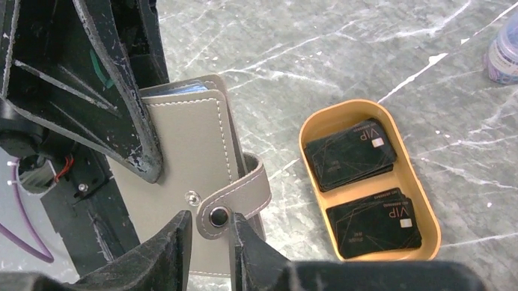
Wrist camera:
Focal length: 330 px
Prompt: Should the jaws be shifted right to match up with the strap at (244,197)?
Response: yes

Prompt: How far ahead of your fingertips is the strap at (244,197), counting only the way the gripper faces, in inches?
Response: 0.5 inches

